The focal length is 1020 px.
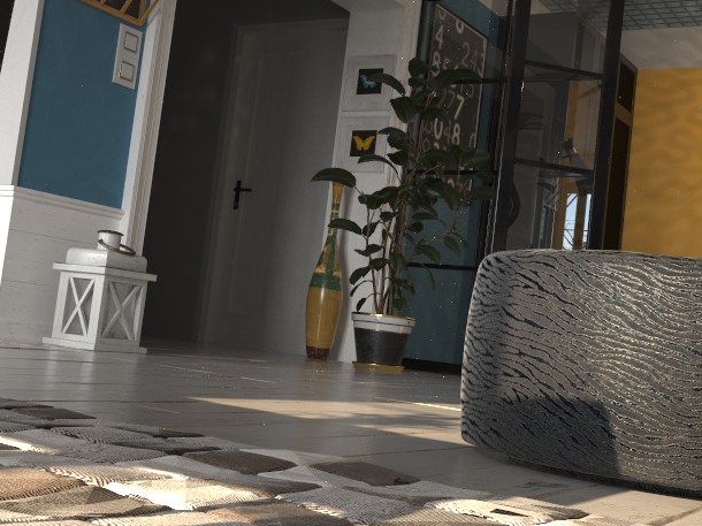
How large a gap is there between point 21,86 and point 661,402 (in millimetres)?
3302

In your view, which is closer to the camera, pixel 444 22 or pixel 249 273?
pixel 444 22

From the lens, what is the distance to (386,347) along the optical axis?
542cm

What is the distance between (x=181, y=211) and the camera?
7477mm

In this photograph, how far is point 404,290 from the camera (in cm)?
626

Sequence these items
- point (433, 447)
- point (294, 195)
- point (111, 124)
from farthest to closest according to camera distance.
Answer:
point (294, 195), point (111, 124), point (433, 447)

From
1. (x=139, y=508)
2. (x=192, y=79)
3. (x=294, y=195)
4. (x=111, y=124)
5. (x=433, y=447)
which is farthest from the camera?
(x=192, y=79)

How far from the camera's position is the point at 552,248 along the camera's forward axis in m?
5.54

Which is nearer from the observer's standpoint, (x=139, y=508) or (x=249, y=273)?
(x=139, y=508)

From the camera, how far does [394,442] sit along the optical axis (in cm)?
174

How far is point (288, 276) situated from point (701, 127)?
3587 millimetres

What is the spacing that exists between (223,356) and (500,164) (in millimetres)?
1815

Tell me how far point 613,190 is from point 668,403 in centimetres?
690

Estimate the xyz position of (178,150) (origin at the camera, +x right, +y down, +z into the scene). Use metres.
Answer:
(-1.26, -0.83, 7.57)

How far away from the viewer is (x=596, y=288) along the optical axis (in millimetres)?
1441

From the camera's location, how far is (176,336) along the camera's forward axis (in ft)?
24.1

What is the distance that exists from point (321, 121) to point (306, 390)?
4.33m

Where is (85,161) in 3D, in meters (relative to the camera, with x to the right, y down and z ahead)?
(-1.11, -0.42, 4.32)

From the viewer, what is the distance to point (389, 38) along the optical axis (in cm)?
636

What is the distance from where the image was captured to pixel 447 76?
562cm

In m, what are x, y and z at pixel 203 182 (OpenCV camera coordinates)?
(-1.06, -0.58, 7.40)

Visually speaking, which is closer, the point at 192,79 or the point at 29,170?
the point at 29,170

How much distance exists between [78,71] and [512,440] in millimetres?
3241
